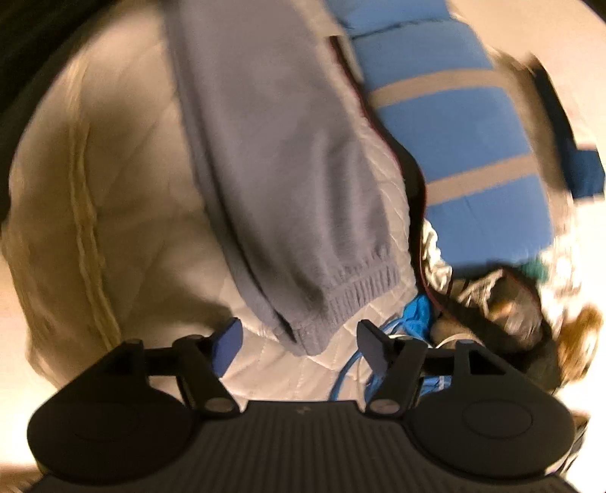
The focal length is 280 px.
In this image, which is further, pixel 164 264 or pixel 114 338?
pixel 164 264

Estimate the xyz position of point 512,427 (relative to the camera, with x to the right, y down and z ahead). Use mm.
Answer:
(45, 36, 39)

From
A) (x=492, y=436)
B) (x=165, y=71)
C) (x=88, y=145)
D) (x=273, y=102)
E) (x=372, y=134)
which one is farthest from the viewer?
(x=372, y=134)

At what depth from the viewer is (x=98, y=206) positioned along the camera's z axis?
119mm

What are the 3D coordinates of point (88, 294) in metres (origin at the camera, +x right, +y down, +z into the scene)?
(-0.106, 0.018, 0.111)

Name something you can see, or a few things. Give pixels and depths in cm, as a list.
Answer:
- ribbed cuff (353,292): 21.7 cm
- quilt (114,190): 12.6 cm
- trousers (284,152): 20.7 cm

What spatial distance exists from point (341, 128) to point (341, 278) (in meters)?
0.146

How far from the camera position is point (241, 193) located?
175 millimetres

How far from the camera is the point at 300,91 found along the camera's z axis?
0.236 m

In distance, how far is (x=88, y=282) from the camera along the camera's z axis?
11.1 cm

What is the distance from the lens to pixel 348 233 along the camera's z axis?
0.226m

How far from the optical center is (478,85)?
1.396 ft

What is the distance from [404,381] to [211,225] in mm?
143

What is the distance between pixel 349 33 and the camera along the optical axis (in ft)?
1.671

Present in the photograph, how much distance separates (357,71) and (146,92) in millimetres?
505

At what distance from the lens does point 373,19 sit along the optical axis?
1.542ft

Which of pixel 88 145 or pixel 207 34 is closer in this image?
pixel 88 145

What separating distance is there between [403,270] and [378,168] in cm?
16.9
